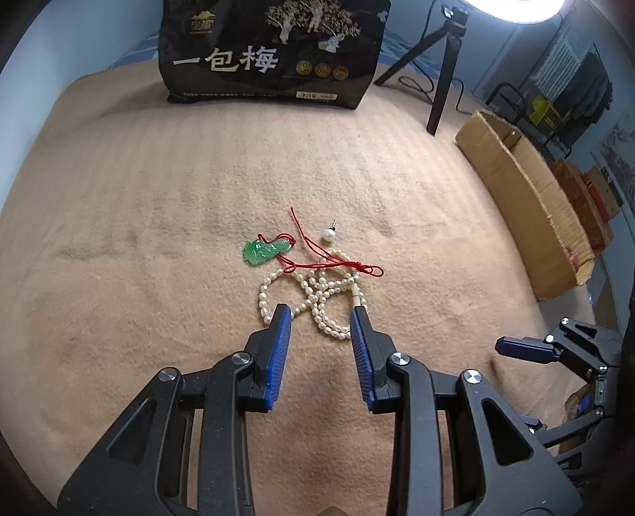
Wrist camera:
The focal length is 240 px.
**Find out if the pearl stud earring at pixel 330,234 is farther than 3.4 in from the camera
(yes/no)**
Yes.

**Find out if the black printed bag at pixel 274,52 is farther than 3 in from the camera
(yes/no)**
Yes.

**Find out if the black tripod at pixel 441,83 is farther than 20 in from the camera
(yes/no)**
No.

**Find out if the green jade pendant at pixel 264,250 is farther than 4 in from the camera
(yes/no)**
Yes.

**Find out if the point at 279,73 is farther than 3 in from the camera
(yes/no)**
Yes.

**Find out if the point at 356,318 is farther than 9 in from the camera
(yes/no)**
No.

